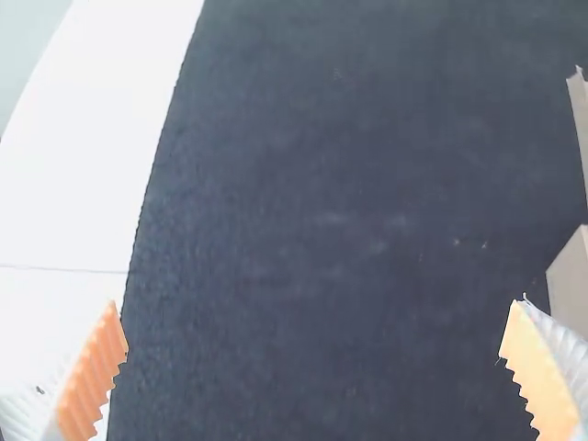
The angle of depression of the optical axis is 60°.
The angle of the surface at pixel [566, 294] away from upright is 2°.
